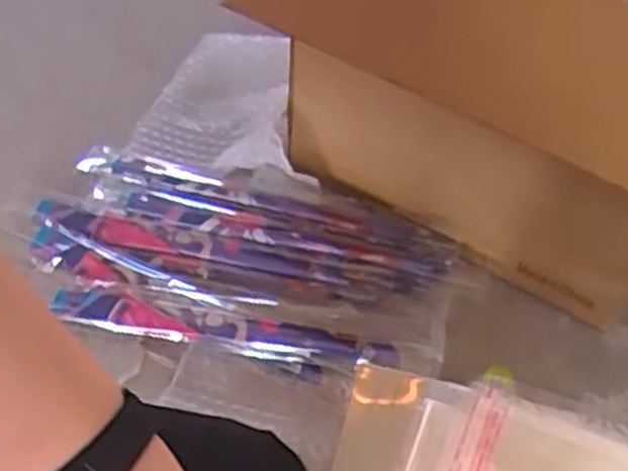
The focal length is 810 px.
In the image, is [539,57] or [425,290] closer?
[539,57]

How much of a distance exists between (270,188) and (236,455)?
2.445 ft

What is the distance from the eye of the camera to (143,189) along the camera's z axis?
1.31 metres

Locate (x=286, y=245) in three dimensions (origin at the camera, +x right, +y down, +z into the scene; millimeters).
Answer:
(-42, 15, 1242)

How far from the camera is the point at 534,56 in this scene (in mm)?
1102

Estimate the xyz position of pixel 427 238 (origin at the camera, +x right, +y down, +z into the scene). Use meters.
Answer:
(0.175, 0.004, 1.255)

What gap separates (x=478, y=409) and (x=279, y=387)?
1.784 ft

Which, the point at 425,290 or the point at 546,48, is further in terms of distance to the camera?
the point at 425,290

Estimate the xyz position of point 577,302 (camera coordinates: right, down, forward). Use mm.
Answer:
(389, 99, 1203)

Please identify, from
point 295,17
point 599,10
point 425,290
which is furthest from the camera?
point 295,17

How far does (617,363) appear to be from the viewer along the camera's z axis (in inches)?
46.89

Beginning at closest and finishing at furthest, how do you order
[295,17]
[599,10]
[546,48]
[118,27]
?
[599,10]
[546,48]
[295,17]
[118,27]

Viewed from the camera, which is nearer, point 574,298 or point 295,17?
point 574,298

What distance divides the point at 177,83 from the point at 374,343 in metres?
0.67

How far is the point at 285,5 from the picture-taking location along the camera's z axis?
135.7 cm

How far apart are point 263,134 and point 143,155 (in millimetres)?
236

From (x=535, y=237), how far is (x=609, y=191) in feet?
0.53

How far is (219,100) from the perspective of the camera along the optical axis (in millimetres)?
1445

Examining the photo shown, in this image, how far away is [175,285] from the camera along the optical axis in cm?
120.3

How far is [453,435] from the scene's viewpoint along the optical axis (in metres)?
0.60

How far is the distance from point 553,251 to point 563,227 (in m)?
0.05

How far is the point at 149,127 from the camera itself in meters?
1.46

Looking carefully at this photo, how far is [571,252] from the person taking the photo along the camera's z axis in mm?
1160
